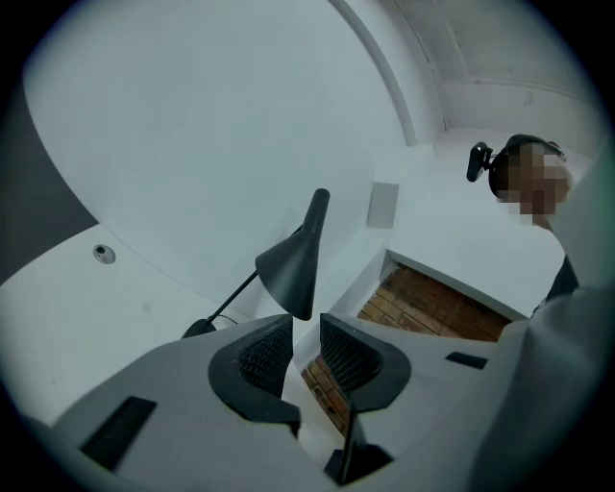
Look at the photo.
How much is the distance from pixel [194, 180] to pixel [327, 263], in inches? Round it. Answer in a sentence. Between pixel [194, 180] and pixel [327, 263], the distance is 23 in.
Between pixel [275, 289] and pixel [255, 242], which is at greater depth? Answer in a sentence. Of pixel [275, 289] and pixel [255, 242], the camera is farther from pixel [255, 242].
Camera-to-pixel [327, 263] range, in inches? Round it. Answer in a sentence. The estimated depth of pixel [327, 263] from the camera is 26 in.
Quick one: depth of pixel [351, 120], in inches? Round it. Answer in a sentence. Relative to the camera, pixel [351, 120] sits at a depth of 18 in.
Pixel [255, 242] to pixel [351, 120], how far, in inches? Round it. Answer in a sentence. A straight line from pixel [255, 242] to pixel [351, 120] would be 24 in long.
